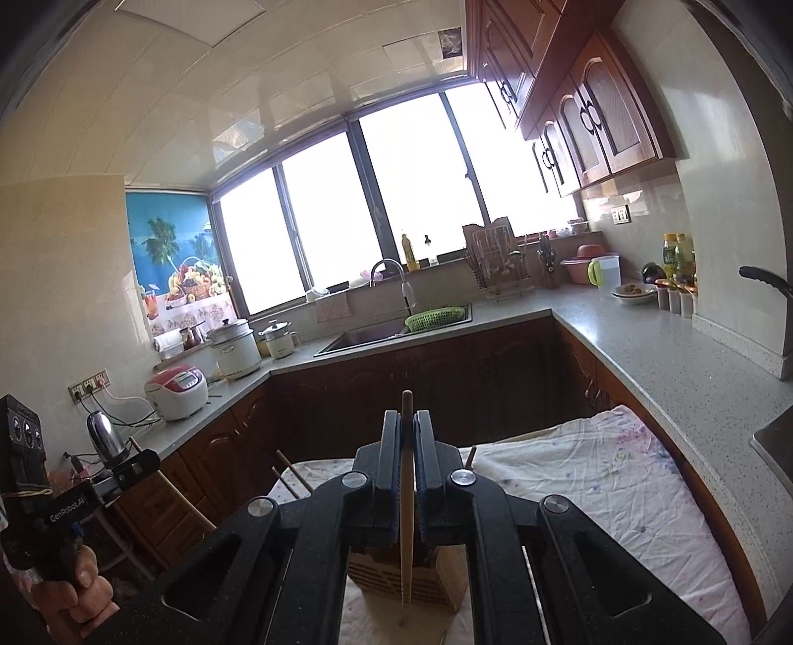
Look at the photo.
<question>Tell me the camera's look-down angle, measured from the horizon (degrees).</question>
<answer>13°</answer>
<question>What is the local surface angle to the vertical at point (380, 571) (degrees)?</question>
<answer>3°</answer>
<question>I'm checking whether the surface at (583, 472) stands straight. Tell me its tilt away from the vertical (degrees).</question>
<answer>90°</answer>
